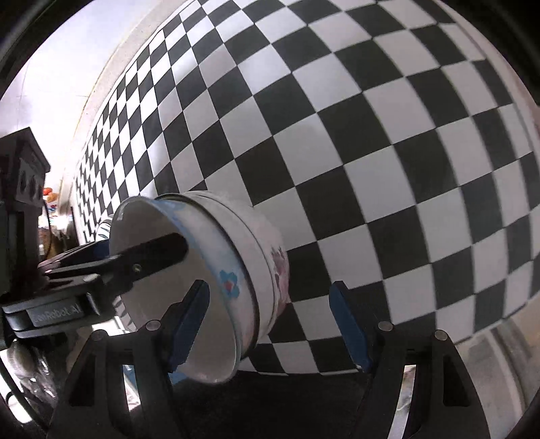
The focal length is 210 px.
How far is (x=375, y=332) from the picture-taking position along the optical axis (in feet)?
0.227

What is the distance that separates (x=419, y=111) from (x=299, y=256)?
160 millimetres

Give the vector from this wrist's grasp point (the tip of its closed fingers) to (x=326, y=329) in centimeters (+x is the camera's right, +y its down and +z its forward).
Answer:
(5.2, 6.0, 5.1)

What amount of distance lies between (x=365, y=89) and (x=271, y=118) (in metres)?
0.085

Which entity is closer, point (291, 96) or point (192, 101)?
point (291, 96)

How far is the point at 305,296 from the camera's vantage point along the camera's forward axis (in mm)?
183

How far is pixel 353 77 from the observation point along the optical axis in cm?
12.6

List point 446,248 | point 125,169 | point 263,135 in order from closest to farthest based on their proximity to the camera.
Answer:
point 446,248 < point 263,135 < point 125,169

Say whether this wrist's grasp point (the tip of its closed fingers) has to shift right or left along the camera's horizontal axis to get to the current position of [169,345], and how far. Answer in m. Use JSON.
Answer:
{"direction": "left", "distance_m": 0.041}

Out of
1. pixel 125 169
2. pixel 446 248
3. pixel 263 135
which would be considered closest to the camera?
pixel 446 248

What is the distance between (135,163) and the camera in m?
0.254

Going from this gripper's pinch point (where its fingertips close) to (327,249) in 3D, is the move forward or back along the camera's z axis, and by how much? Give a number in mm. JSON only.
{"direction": "forward", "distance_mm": 38}

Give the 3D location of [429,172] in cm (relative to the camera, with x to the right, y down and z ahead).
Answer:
(11.9, -4.3, 11.9)

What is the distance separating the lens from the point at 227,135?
0.603ft

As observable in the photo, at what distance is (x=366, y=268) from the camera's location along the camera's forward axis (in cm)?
15.6

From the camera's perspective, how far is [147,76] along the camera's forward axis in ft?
0.712

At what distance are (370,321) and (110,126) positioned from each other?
48.1cm

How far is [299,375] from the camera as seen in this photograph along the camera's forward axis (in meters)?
0.205

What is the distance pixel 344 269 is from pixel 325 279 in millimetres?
20

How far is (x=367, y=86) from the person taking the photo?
12.3cm

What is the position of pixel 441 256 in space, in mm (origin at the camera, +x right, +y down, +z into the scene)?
(137, 22, 125)

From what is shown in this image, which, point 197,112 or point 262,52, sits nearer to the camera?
point 262,52

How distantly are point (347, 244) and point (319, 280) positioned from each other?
42 mm

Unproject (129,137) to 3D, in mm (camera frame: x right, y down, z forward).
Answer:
(-233, -150, 253)

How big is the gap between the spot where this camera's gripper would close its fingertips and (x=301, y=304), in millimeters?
71

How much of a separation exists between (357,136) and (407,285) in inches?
5.04

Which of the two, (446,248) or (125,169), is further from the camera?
(125,169)
